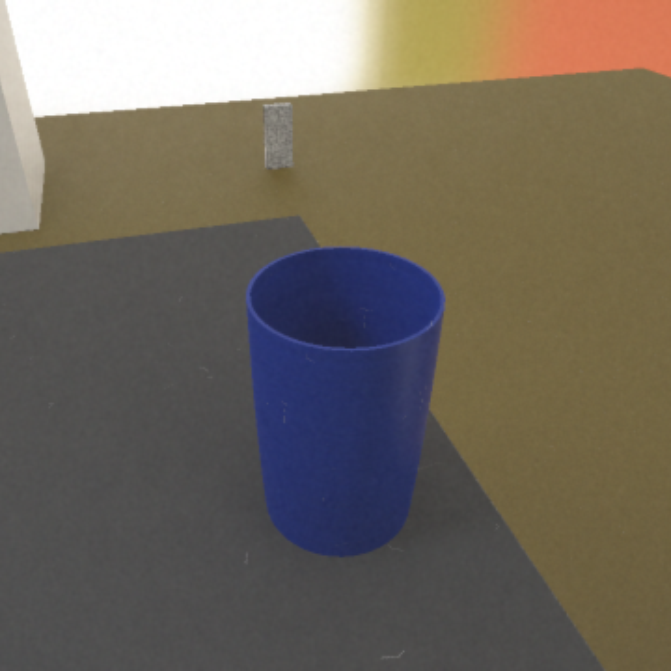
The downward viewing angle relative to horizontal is 35°.
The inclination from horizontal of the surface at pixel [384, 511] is 87°.
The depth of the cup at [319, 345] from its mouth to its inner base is 147 millimetres.
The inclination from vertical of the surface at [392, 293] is 0°.
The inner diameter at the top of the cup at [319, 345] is 96 millimetres.
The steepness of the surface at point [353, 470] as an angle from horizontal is 88°.
